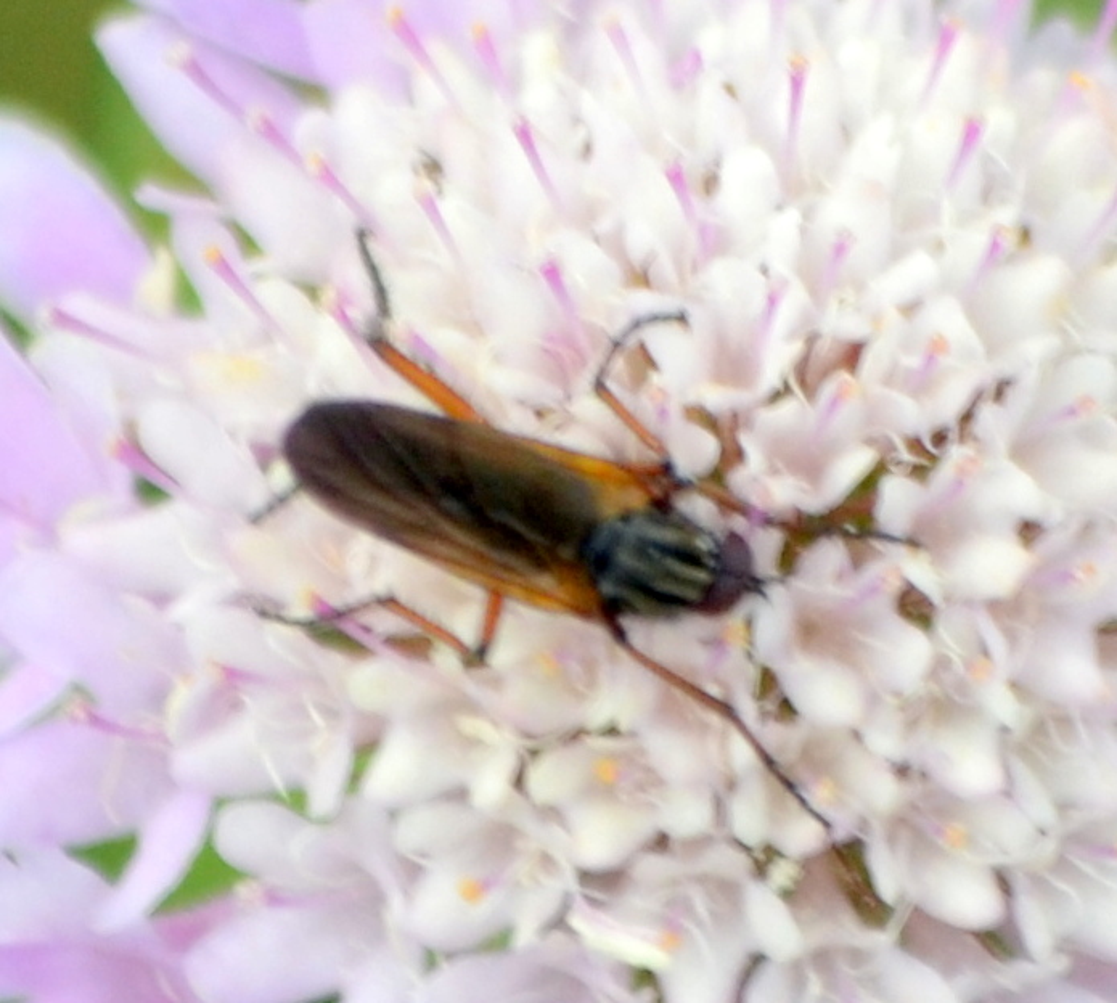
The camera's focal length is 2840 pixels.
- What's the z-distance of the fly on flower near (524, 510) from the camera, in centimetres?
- 5.4 centimetres or so.
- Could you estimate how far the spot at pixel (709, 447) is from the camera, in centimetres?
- 5.5 centimetres.
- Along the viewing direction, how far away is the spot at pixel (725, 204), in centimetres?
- I'd say 5.7 centimetres.
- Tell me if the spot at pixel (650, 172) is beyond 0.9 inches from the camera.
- Yes.
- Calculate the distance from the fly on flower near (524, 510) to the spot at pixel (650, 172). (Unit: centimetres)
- Best guess: 0.8 centimetres.
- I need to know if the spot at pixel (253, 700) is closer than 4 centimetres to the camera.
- No.
